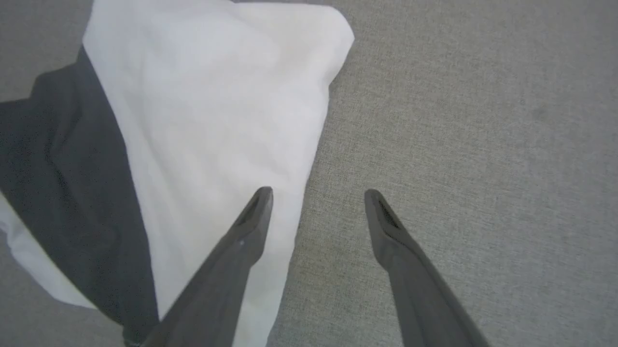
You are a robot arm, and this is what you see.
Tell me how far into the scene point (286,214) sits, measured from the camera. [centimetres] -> 12.5 centimetres
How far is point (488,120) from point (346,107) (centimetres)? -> 9.7 centimetres
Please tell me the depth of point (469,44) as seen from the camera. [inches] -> 6.9 inches
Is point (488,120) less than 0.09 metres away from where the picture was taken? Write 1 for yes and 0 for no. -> 0
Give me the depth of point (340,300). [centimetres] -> 14.0 centimetres
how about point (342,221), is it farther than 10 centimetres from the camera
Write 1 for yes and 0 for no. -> 1
